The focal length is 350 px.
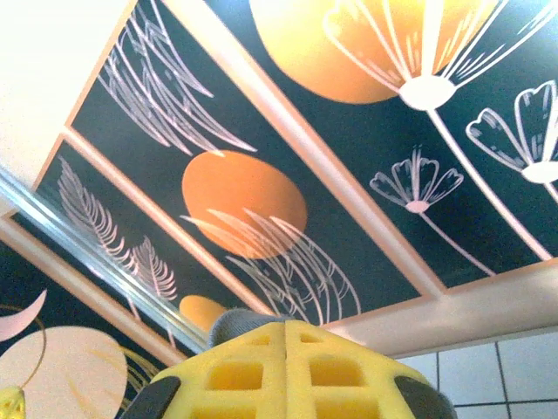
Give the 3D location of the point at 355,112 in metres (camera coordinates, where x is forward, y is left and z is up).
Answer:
(0.432, -0.096, 0.127)

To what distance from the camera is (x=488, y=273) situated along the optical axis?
0.513 m

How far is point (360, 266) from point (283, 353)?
0.538 meters

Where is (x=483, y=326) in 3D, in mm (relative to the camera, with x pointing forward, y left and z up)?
(566, -340, -188)

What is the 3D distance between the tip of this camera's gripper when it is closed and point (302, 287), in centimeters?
58.8

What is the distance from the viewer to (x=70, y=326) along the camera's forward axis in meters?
0.733

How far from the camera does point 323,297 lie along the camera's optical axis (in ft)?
2.188

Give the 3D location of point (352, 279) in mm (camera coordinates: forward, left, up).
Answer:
(613, -132, -118)

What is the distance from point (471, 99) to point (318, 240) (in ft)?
0.994

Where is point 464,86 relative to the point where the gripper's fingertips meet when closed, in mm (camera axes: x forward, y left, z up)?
(283, -203, 174)

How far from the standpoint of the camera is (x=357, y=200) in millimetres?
510

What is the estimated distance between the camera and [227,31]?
1.380ft

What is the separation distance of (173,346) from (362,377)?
0.902 metres

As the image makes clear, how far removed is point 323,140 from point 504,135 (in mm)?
213

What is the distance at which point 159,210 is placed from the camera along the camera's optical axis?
2.185 feet

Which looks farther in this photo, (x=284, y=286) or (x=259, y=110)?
(x=284, y=286)

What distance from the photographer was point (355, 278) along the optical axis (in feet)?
1.994

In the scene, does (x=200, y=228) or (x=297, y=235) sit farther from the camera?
(x=200, y=228)

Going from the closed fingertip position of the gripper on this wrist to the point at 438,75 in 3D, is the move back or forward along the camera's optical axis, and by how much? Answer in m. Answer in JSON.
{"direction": "forward", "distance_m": 0.285}

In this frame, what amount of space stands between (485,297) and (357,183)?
279 mm

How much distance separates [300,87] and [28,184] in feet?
2.195

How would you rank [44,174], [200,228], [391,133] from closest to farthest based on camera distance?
1. [391,133]
2. [200,228]
3. [44,174]

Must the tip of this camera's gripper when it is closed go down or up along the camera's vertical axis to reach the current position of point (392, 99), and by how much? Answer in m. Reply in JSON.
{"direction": "up", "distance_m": 0.169}

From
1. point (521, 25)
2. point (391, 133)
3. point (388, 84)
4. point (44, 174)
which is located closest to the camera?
point (521, 25)

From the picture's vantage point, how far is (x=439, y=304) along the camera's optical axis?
57.7cm

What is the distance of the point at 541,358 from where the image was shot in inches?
19.39
